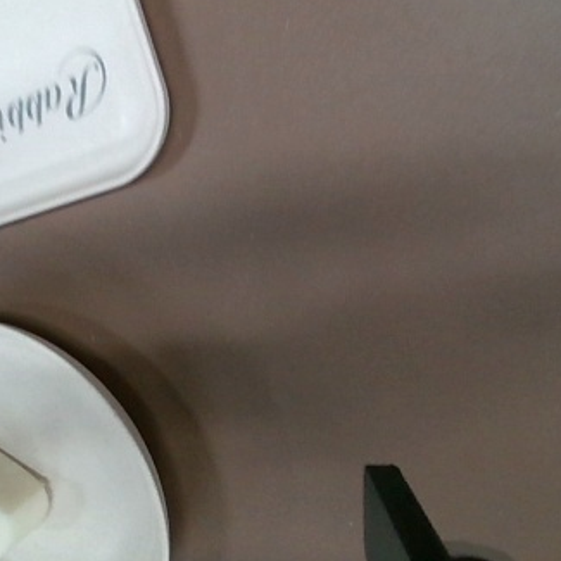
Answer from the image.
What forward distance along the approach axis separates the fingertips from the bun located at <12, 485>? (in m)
0.178 m.
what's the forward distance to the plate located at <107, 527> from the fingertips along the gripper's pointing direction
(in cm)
16.8 cm.
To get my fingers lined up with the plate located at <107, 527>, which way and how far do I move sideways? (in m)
Left 0.041 m.
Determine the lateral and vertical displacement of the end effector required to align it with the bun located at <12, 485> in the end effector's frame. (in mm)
Left 92 mm / down 93 mm.
